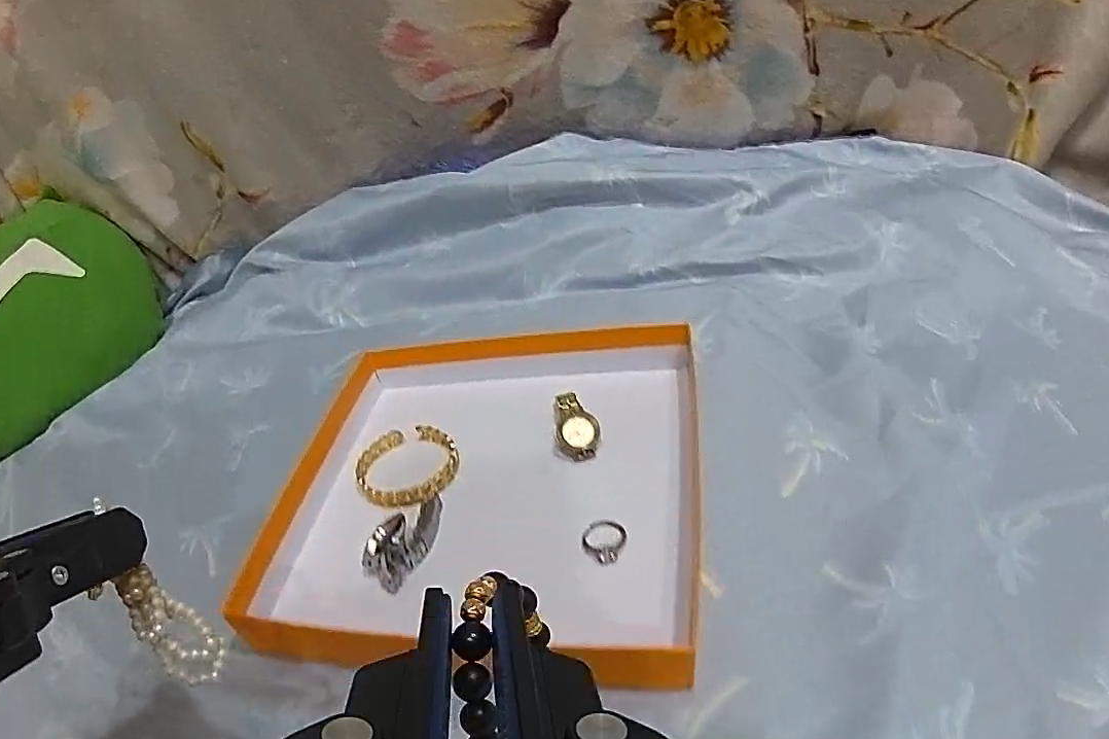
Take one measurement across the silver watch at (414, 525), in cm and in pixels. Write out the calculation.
Real size ≈ 5.2 cm
Edge pixels: (373, 575), (438, 496)
Size in the image = √((438 − 373)² + (575 − 496)²) = 102 px
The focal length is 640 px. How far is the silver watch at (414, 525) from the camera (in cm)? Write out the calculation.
Depth = focal length × real size / size in the image = 640 × 5.2 / 102 = 32.6 cm
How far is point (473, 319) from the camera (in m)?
0.47
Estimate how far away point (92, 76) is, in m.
0.48
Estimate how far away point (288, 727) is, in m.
0.25
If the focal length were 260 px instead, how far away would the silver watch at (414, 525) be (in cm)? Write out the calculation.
Depth = focal length × real size / size in the image = 260 × 5.2 / 102 = 13.3 cm
